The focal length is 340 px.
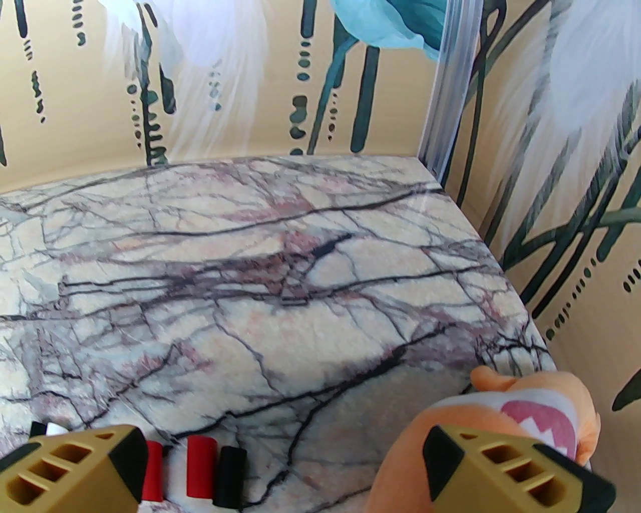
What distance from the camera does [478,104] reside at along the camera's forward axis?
14.07 inches

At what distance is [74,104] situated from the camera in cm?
33.7

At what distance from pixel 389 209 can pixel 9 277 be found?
413mm

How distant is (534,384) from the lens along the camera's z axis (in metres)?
0.14

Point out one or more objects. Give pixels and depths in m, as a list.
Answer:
- orange plush toy (526, 411): 0.106 m

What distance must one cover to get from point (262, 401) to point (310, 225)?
6.93 inches

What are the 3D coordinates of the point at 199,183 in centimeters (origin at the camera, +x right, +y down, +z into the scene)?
(-10.2, -8.6, 36.7)

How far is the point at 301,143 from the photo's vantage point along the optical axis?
0.45 meters

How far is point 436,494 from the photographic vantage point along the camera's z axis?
0.210 feet

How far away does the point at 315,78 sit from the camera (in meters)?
0.38

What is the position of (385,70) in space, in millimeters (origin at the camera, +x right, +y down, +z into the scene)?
(129, -251, 382)

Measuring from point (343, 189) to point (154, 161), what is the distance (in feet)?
0.85

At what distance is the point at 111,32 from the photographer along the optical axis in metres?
0.29

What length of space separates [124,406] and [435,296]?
0.827ft

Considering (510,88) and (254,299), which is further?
(510,88)

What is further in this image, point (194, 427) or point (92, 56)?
point (92, 56)

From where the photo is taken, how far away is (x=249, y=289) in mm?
261
